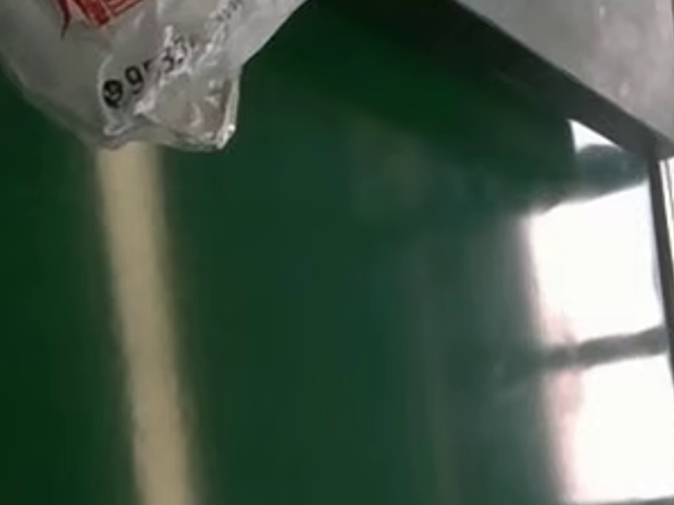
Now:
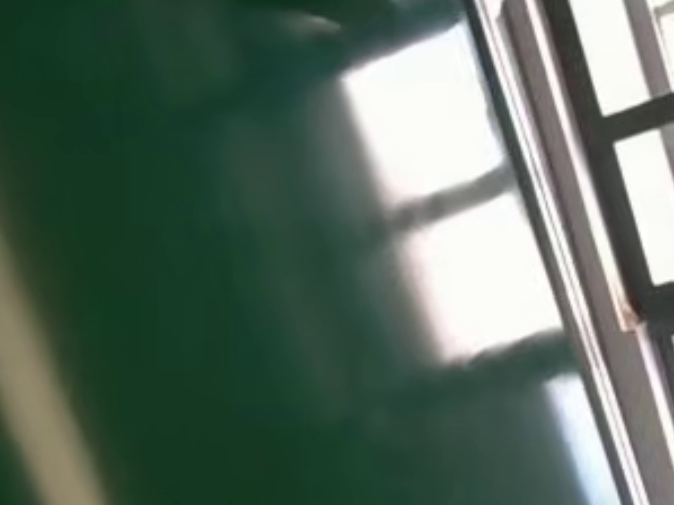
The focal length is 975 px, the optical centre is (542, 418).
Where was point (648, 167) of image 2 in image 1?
out of view
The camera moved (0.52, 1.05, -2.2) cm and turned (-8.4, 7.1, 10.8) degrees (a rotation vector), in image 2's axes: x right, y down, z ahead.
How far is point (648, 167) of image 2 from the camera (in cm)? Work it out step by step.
Match in image 1: out of view, so can't triangulate
Depth ≈ 308.8 cm
